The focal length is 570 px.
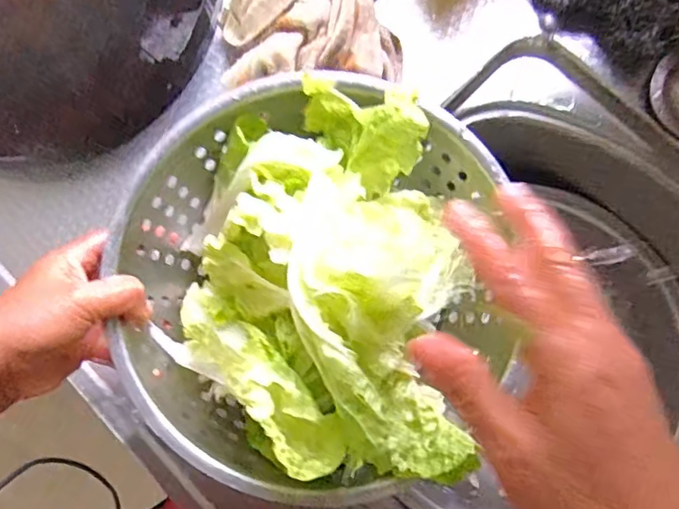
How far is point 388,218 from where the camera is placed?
391mm

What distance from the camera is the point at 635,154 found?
0.50 metres

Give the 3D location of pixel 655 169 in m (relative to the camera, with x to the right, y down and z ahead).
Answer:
(0.264, -0.070, 0.492)

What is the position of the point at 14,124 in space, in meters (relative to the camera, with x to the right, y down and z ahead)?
(-0.276, -0.109, 0.486)

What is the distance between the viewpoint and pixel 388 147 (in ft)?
1.22

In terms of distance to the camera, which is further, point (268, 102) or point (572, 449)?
point (268, 102)

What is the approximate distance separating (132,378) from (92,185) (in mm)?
224

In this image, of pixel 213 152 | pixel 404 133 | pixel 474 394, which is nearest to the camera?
pixel 474 394

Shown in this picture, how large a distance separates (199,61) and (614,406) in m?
0.43

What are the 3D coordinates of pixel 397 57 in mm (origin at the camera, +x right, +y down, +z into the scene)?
(48, -164, 493)

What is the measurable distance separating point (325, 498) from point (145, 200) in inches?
8.87

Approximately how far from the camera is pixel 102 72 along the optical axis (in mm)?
488

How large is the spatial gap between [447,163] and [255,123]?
13.8 centimetres

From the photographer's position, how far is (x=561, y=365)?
0.690 ft

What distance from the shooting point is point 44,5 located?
1.609 ft

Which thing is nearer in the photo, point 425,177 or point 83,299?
point 83,299

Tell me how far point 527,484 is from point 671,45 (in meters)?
0.40

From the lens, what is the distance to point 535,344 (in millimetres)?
217

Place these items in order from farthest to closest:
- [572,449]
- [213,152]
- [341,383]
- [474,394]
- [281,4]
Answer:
[281,4], [213,152], [341,383], [474,394], [572,449]

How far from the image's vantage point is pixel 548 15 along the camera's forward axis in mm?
512

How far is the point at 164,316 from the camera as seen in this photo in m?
0.41

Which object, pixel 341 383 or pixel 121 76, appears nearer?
pixel 341 383

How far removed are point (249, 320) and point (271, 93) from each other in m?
0.15
